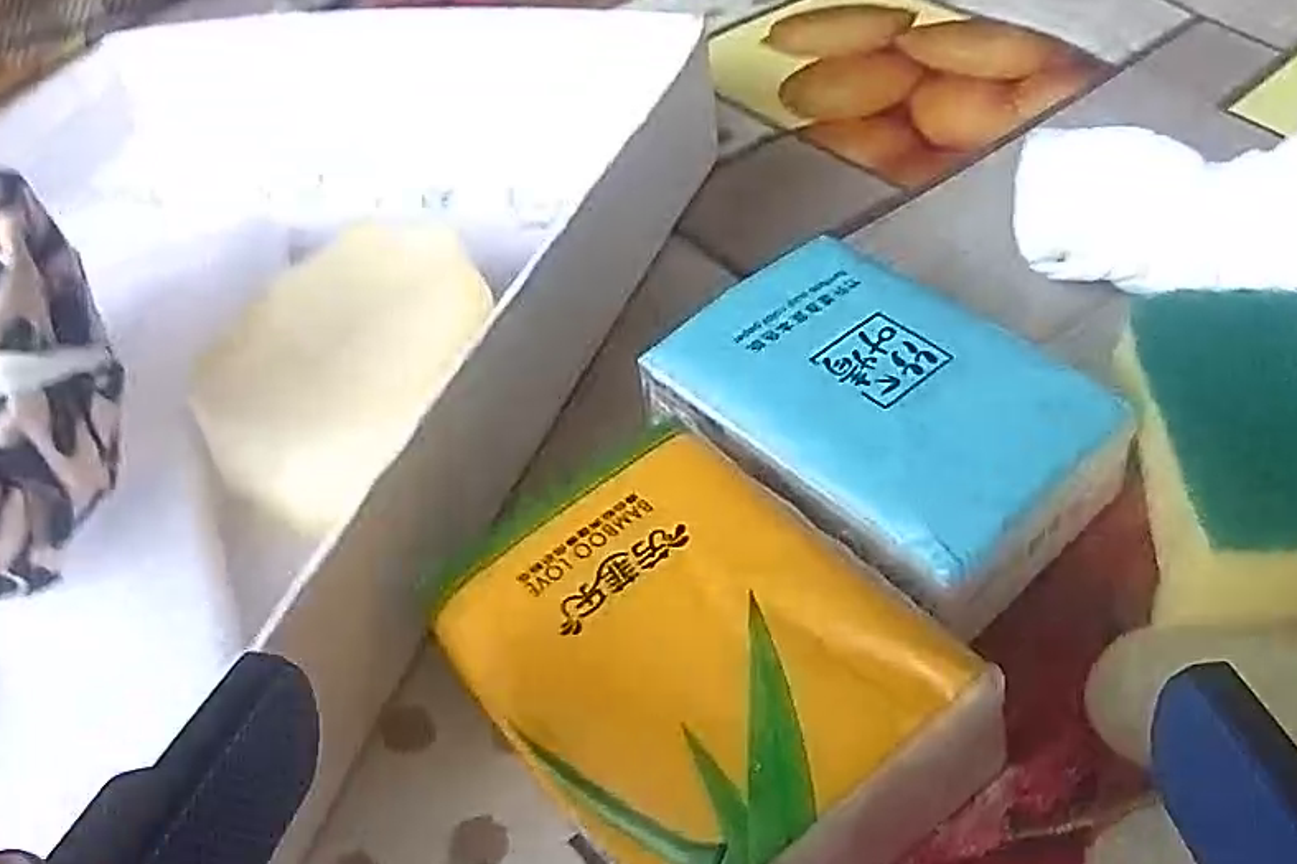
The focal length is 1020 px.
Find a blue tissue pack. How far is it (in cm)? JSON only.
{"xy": [892, 422], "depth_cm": 16.0}
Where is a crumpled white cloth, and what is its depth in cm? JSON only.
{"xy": [1208, 208], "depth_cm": 19.3}
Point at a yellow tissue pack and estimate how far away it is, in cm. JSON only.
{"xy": [727, 721], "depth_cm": 12.3}
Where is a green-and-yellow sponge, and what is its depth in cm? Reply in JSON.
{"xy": [1266, 454], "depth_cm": 14.2}
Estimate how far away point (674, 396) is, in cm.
17.7
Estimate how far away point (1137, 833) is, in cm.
12.9
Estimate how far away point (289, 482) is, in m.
0.177
